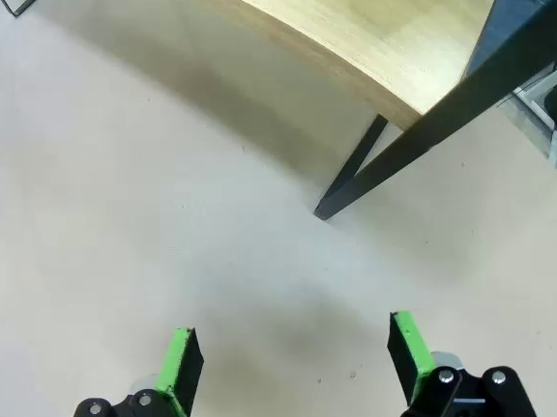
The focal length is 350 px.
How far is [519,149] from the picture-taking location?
25.7 cm

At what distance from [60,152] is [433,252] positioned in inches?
12.56

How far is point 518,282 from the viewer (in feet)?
0.778

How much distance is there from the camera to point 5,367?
0.230 metres

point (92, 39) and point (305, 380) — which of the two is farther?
point (92, 39)

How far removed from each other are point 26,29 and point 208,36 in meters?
0.244

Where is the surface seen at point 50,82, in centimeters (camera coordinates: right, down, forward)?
(-22.4, -12.8, 28.3)

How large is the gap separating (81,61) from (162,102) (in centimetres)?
11.2

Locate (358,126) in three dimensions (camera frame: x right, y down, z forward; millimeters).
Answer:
(62, -64, 264)

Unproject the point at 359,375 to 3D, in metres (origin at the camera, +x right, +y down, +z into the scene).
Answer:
(0.058, 0.119, 0.229)

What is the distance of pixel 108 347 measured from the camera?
0.772 feet

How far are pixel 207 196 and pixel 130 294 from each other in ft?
0.311

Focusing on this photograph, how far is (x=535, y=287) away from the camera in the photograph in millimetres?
236

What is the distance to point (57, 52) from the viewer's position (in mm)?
290

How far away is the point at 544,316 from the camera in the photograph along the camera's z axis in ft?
0.758

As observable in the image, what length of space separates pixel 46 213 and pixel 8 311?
0.099 meters

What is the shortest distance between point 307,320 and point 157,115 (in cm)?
19.8

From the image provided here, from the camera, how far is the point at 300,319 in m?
0.238

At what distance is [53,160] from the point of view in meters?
0.266
